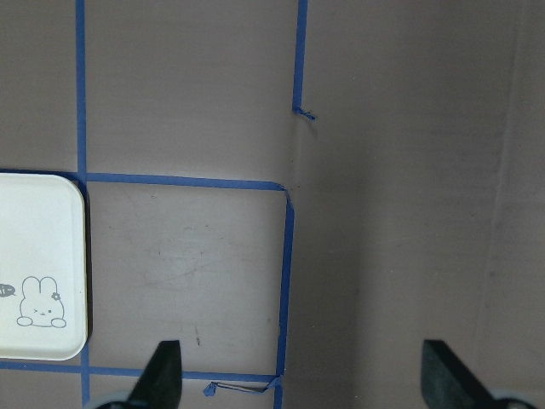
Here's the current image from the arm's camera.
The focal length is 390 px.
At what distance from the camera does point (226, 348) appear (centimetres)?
48

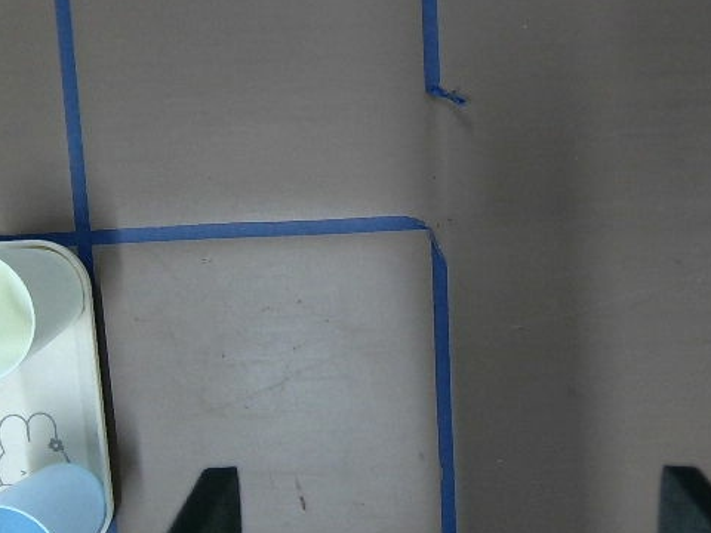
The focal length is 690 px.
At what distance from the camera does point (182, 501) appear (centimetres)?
50

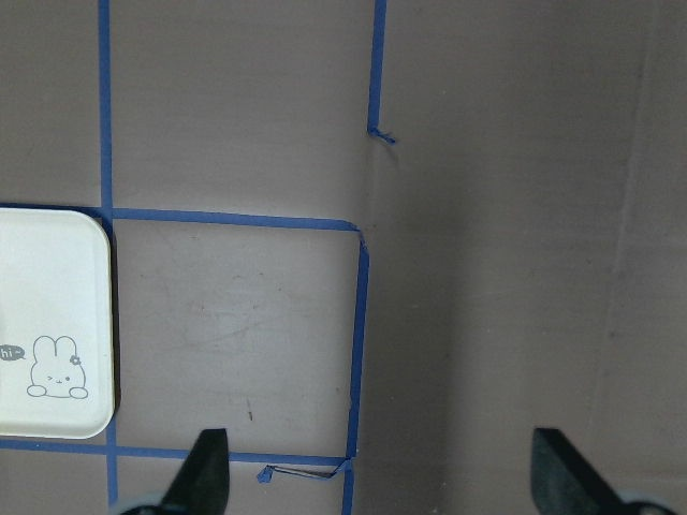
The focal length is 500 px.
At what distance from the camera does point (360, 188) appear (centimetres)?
45

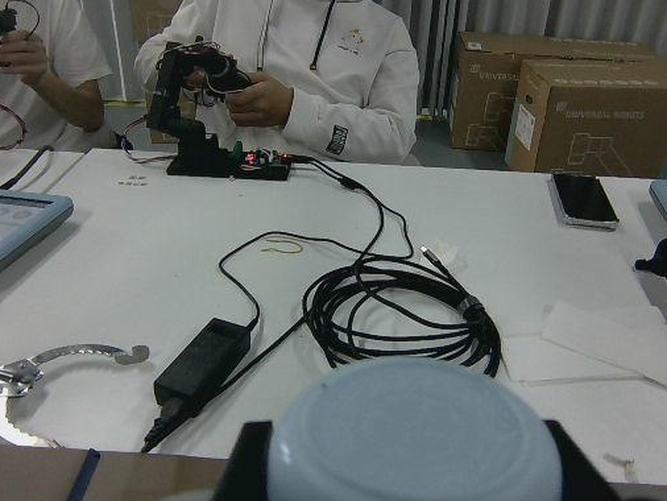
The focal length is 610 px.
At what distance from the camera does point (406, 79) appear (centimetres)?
132

